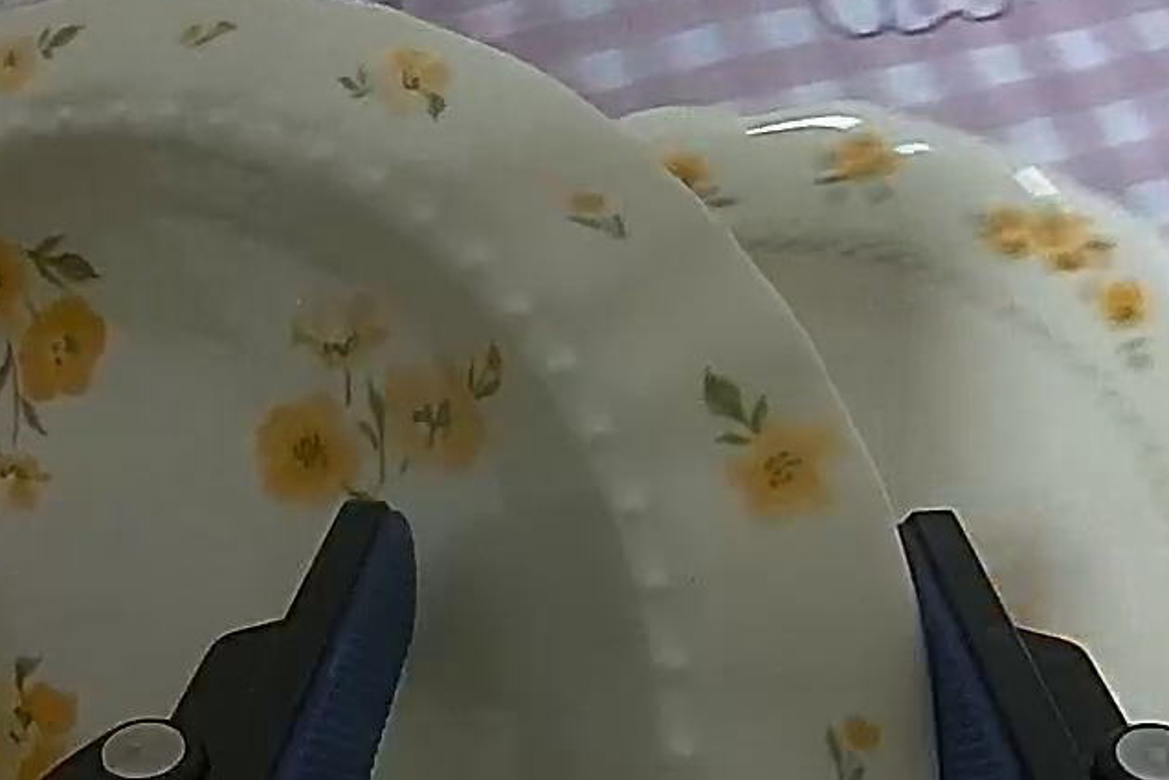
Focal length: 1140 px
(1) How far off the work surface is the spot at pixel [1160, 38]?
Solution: 0.0 inches.
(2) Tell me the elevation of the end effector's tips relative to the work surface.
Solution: 3.7 inches.
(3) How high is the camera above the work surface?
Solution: 8.9 inches.
